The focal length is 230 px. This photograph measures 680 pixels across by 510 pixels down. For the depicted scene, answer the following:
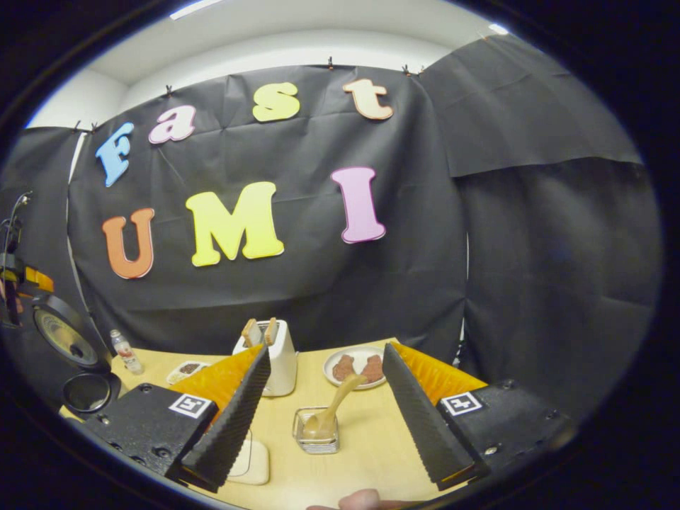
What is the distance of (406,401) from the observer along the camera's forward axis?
0.087 meters

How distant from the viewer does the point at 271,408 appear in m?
0.417

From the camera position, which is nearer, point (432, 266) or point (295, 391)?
point (295, 391)

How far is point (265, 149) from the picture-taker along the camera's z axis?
0.784 metres

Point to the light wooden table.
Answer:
(363, 453)

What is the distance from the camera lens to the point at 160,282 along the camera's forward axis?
700 mm

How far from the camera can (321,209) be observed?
2.730ft

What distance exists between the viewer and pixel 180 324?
2.360ft

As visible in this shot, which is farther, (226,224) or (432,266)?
(432,266)

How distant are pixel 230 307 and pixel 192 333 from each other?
0.761 feet

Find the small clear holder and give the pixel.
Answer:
(315,432)

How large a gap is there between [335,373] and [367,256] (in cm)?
49.7

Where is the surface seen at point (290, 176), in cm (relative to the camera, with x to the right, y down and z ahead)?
(-18.5, -34.3, 81.7)

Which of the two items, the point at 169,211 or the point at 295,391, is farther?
the point at 169,211

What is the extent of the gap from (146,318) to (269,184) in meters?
0.839

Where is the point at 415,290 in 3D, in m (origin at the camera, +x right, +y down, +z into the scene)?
(0.317, 0.164, 0.908)

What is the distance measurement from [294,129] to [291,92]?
10.37 inches

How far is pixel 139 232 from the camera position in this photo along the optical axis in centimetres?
65.9

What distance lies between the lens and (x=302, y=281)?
2.691 feet
